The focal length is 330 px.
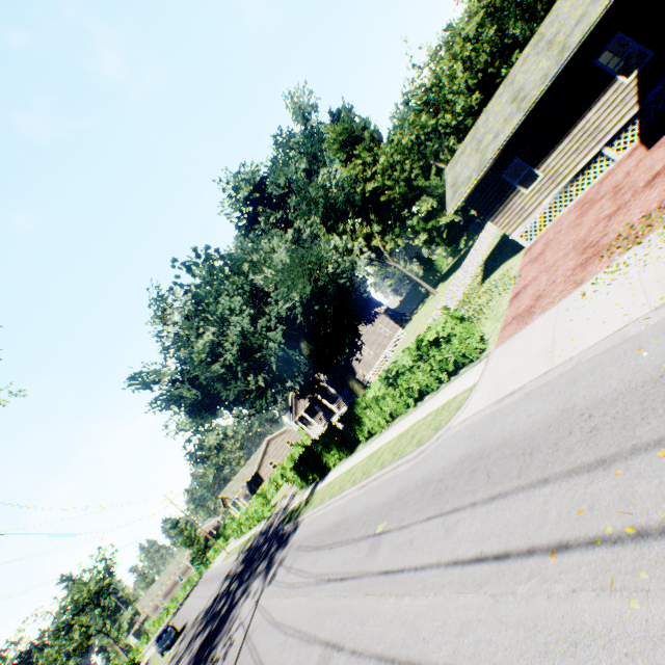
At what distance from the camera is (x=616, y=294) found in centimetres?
724

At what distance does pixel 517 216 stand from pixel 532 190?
1.37 meters

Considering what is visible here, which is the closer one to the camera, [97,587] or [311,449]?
[311,449]

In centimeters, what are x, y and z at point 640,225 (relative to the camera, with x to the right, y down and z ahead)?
(789, -273, 852)

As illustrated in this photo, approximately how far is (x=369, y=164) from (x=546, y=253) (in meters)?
34.5

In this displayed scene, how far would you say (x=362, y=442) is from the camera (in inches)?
803

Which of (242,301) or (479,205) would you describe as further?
(479,205)

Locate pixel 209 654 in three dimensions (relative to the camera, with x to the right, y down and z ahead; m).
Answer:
(-6.21, 16.22, 16.77)

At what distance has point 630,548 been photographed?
3678mm

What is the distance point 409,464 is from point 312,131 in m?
55.6

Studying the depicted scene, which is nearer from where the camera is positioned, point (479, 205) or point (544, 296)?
point (544, 296)

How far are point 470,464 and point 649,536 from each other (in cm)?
424

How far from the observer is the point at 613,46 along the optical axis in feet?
63.5

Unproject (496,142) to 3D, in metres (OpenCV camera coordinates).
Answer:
(7.85, -9.10, 15.95)

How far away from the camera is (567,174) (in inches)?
617

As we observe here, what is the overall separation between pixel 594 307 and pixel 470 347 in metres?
4.72

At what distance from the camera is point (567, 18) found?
14.3 m

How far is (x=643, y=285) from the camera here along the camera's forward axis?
6.64 meters

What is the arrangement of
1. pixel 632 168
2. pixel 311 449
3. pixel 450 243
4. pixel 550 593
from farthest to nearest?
pixel 450 243 > pixel 311 449 > pixel 632 168 > pixel 550 593

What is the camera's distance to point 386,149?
40156 mm

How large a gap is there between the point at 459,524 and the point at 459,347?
6976 millimetres

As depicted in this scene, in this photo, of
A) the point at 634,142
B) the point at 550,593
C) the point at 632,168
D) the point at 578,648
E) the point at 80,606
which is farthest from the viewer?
the point at 80,606

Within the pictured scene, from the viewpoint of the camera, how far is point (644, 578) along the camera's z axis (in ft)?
11.1
